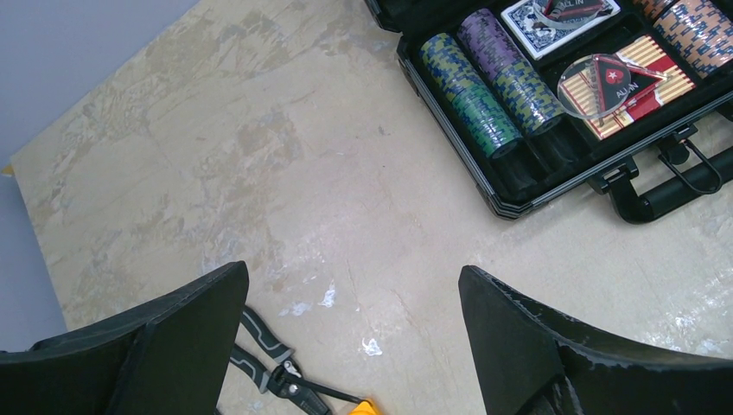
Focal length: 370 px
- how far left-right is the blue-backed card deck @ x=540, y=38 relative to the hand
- 177 millimeters to the right
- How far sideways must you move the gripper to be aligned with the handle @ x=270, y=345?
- 101 millimeters to the left
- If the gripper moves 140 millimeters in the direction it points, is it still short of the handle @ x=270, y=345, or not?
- no
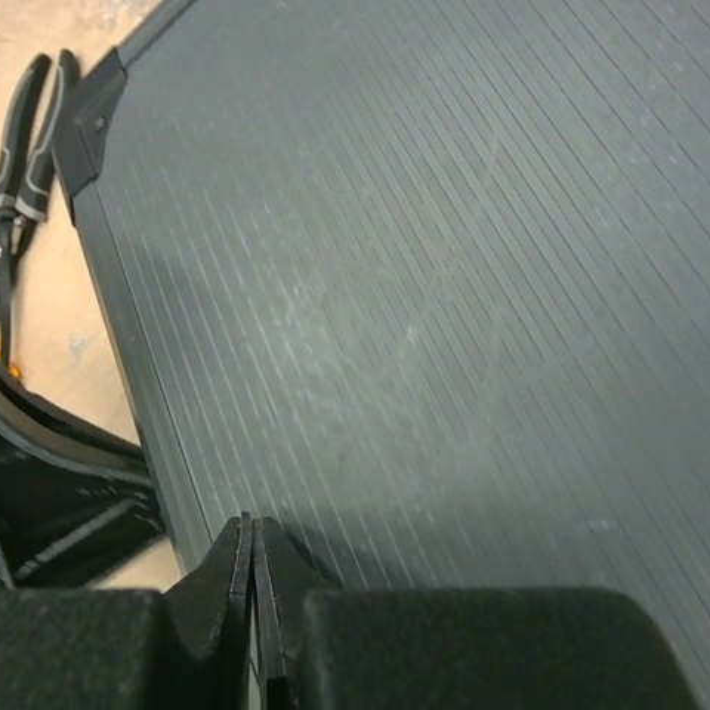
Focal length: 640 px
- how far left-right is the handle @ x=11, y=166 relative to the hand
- 152 millimeters to the left
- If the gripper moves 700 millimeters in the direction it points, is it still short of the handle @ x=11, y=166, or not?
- no
